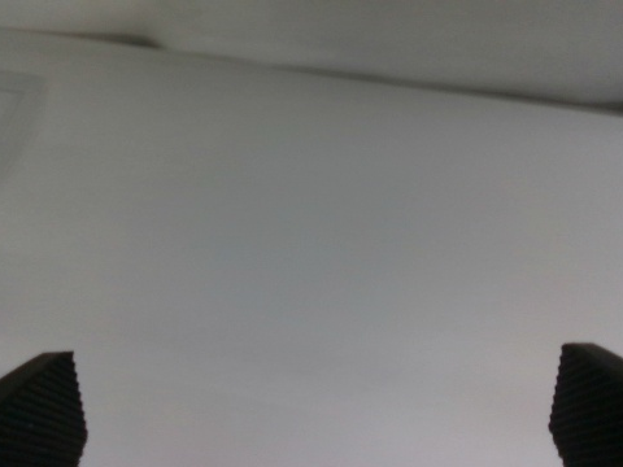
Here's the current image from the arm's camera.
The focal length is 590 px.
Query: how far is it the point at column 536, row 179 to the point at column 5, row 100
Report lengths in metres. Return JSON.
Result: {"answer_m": 0.384}
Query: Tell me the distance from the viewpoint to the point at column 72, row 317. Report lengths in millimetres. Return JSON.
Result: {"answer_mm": 370}
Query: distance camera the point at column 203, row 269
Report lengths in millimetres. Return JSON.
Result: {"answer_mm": 382}
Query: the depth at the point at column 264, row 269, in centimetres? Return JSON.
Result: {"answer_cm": 38.1}
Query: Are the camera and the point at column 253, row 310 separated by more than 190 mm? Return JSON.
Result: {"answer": true}
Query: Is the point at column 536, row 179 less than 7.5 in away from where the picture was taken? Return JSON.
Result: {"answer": false}
